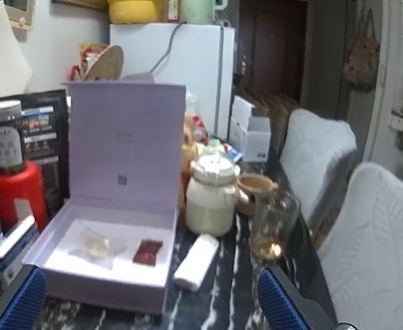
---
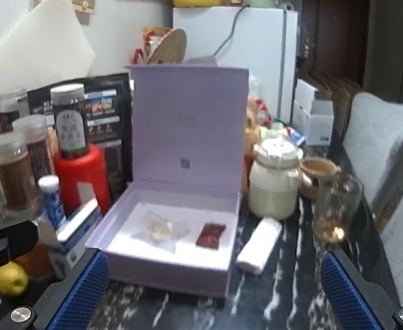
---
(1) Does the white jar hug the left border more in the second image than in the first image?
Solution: no
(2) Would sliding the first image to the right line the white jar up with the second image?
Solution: yes
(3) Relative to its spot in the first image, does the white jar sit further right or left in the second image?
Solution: right
